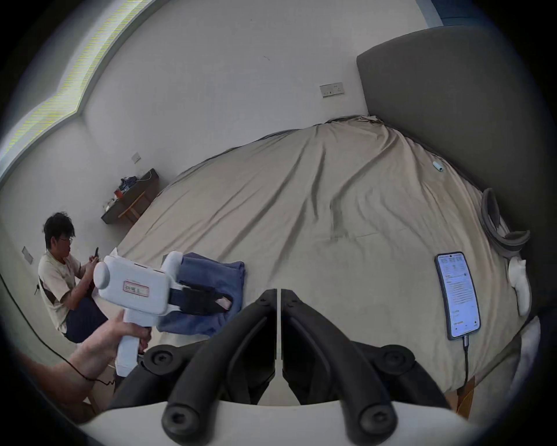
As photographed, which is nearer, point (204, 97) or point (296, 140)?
point (296, 140)

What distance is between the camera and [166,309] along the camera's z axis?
17.7cm

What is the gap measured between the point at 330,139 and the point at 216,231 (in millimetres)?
725

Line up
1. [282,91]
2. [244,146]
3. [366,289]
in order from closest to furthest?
1. [366,289]
2. [282,91]
3. [244,146]

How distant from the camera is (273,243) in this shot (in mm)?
394

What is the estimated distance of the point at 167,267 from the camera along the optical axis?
216 mm

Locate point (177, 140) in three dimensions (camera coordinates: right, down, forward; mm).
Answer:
(-993, -818, 1293)

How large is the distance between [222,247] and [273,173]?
1.248 feet

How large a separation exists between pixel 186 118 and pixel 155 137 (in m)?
0.469

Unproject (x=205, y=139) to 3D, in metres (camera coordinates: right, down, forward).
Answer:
(-0.669, -0.769, 1.302)

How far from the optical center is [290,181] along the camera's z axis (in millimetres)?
579

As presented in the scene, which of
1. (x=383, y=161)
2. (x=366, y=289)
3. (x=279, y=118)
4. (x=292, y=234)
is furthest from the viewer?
(x=279, y=118)

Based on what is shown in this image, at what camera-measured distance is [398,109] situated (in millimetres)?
558

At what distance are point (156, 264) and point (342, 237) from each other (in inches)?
24.97

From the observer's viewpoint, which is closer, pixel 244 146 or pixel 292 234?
pixel 292 234

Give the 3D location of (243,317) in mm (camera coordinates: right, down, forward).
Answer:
(-18, 47, 74)

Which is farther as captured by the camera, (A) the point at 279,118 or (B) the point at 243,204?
(A) the point at 279,118

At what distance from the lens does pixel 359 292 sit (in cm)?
24.6

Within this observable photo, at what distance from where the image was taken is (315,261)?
322mm

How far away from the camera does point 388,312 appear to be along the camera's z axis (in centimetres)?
20.1

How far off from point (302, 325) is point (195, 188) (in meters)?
1.033

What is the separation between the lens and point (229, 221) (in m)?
0.528

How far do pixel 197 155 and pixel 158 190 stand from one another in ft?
2.863
